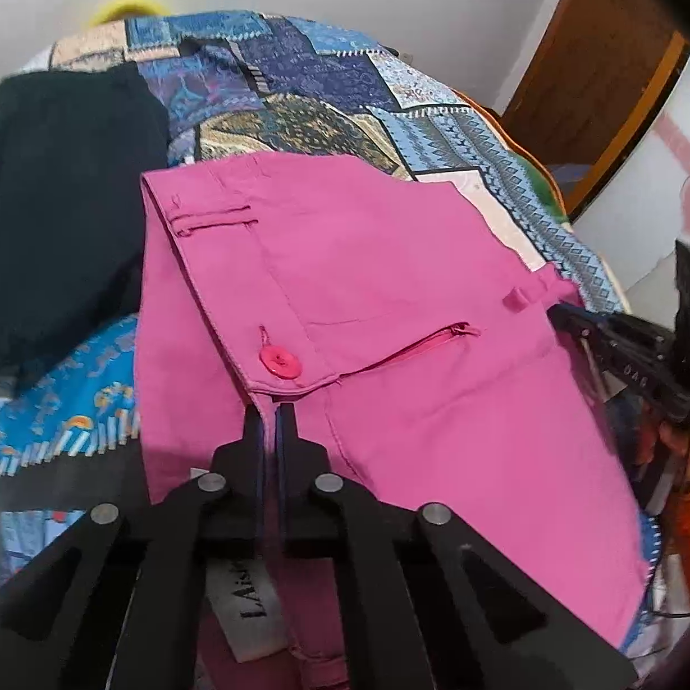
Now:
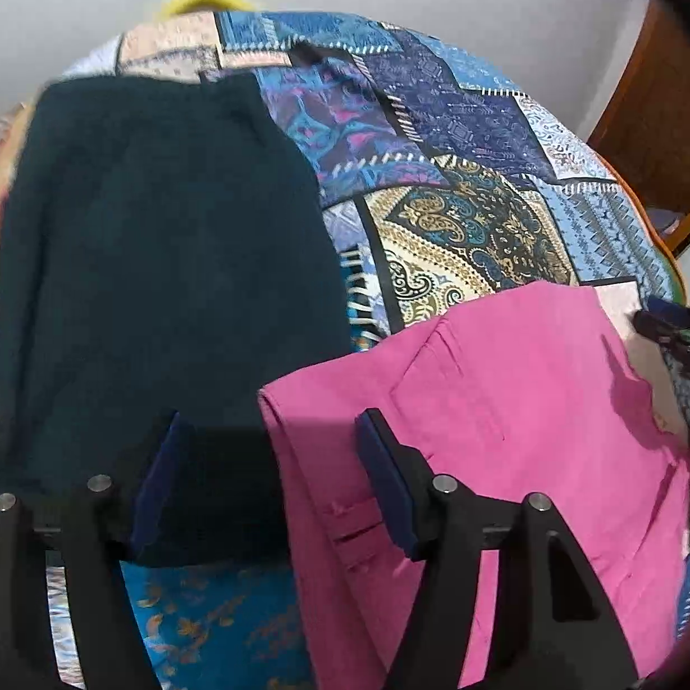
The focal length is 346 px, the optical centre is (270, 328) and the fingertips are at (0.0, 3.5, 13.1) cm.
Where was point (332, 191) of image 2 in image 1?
[183, 127]
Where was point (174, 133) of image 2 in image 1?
[79, 100]
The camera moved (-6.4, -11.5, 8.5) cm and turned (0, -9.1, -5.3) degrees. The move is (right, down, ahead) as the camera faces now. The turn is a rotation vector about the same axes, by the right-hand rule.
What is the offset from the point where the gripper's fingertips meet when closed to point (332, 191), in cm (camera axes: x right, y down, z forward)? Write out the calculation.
In image 1: (183, 127)
Lens distortion: too large to triangulate
Estimated depth ≈ 22.7 cm
Right of the camera ≈ 4.3 cm
Down from the camera ≈ -9.6 cm
From the fingertips = (right, down, depth) - fingertips = (4.3, -9.6, 22.7) - (0.0, 3.5, 13.1) = (4.3, -13.1, 9.6) cm
Would closing now pinch that exact spot? no
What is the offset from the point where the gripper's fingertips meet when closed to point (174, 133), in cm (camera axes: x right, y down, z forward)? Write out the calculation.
In image 1: (79, 100)
Lens distortion: too large to triangulate
Estimated depth ≈ 19.0 cm
Right of the camera ≈ -6.1 cm
Down from the camera ≈ -12.5 cm
From the fingertips = (right, down, depth) - fingertips = (-6.1, -12.5, 19.0) - (0.0, 3.5, 13.1) = (-6.1, -16.0, 5.9) cm
Would closing now pinch that exact spot? no
